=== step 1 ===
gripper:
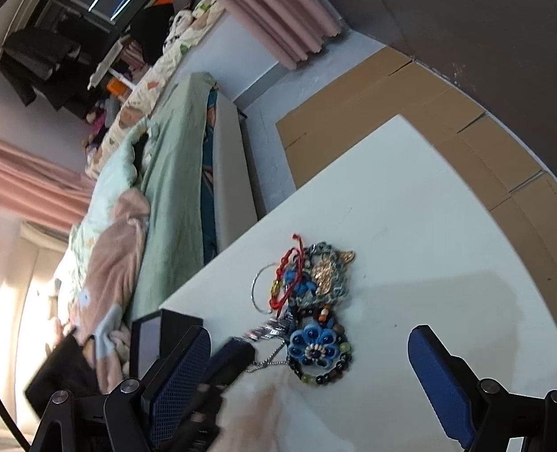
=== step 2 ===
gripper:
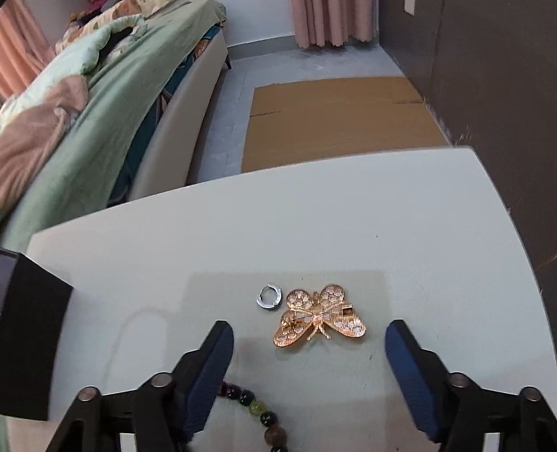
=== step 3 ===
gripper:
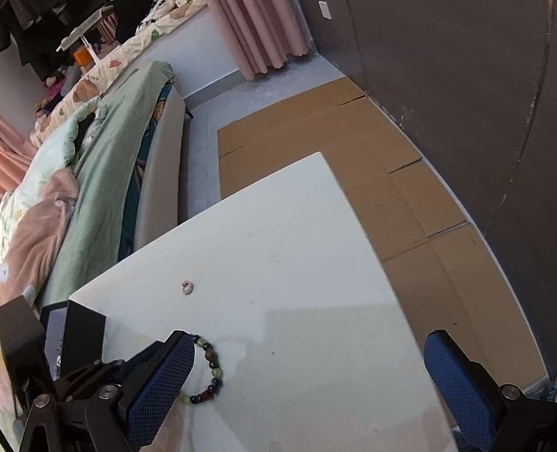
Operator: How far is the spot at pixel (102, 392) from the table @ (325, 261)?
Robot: roughly 17.9 cm
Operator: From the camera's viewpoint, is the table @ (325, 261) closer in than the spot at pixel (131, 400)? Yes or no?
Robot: no
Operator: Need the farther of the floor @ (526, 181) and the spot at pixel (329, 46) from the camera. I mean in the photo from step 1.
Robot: the spot at pixel (329, 46)
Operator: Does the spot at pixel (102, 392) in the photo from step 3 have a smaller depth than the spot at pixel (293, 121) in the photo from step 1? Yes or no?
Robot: yes
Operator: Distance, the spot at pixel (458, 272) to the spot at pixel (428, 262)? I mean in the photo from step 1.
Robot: roughly 2.4 cm
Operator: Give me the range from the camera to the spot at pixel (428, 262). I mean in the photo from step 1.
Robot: roughly 17.1 cm
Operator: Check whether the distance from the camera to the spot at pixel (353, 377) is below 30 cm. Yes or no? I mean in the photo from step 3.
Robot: yes
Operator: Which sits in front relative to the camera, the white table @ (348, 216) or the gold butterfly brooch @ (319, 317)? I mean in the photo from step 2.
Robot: the gold butterfly brooch
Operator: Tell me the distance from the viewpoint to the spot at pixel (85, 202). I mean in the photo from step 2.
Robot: roughly 34.3 cm
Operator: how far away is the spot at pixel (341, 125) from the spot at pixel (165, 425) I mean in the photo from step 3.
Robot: roughly 103.6 cm
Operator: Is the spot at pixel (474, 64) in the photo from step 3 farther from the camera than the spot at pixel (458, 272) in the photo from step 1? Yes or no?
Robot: yes
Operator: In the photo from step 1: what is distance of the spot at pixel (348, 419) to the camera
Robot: roughly 16.1 cm
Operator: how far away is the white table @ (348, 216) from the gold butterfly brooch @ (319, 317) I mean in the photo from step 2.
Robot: roughly 6.0 cm
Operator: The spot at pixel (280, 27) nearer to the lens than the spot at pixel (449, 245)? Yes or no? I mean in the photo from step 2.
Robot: no
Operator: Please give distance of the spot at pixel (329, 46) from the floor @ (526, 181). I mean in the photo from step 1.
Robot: roughly 136.8 cm
